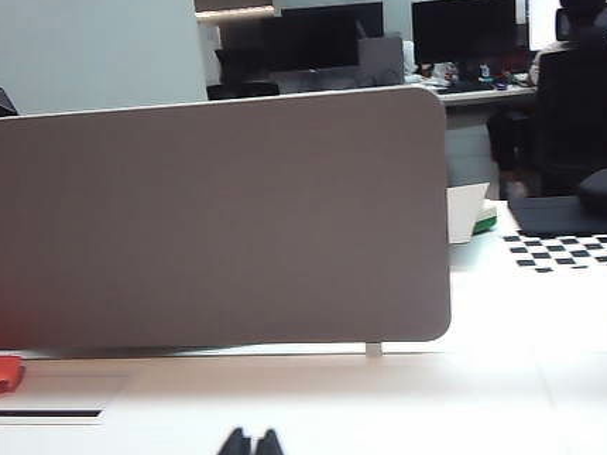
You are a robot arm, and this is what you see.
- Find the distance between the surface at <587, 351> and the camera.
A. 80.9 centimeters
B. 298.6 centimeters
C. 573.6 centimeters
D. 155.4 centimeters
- A.
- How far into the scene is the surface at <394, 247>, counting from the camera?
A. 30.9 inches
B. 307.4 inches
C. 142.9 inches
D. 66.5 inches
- A.
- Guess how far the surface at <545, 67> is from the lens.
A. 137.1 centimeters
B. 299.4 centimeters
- B.
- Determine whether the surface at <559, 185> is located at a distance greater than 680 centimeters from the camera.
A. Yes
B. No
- B.
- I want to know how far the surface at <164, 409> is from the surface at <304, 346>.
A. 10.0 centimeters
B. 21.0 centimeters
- B.
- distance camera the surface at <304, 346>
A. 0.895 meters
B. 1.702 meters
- A.
